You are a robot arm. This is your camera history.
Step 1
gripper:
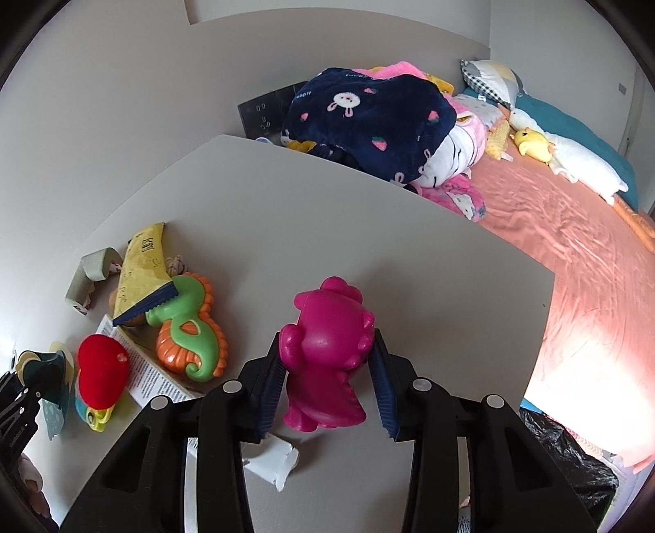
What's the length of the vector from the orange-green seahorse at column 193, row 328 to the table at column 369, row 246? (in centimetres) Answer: Best guess: 12.4 centimetres.
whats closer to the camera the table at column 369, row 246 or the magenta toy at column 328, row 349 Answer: It's the magenta toy.
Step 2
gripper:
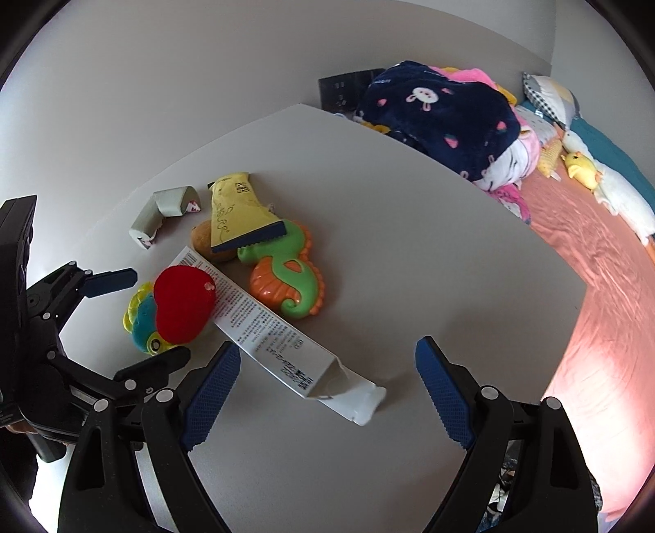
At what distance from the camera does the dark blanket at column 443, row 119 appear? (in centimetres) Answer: 28.9 centimetres, roughly.
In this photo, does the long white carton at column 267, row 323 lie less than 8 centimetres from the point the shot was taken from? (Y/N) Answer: N
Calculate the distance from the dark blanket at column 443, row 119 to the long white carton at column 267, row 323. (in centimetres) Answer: About 36.4 centimetres.
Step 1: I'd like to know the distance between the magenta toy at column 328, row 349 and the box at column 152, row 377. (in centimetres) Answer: It comes to 9.9 centimetres.
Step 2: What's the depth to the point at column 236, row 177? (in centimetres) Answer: It's roughly 20.7 centimetres from the lens.
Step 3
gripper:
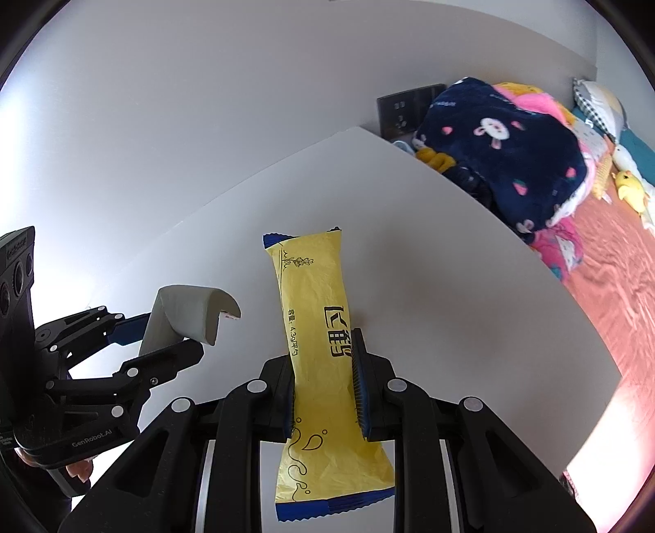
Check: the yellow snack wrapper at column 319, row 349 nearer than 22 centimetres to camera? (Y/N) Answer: Y
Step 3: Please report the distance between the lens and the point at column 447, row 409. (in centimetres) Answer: 6.8 centimetres from the camera.
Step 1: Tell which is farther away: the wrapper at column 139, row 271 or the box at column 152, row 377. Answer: The wrapper, I'd say.
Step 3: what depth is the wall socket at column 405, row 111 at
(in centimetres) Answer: Somewhere near 34.6 centimetres.
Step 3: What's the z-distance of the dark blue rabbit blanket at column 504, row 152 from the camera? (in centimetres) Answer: It's 24.5 centimetres away.
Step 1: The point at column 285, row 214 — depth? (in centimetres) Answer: The depth is 19.8 centimetres.
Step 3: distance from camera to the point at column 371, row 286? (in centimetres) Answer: 20.1 centimetres, roughly.
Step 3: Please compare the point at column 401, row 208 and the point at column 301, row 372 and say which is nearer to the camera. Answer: Closer: the point at column 301, row 372
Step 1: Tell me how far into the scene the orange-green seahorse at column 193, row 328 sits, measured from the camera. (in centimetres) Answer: That's 12.2 centimetres.
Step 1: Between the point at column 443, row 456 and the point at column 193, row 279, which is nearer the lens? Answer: The point at column 443, row 456 is closer.
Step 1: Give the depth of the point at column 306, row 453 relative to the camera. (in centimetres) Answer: The point at column 306, row 453 sits about 10.2 centimetres away.
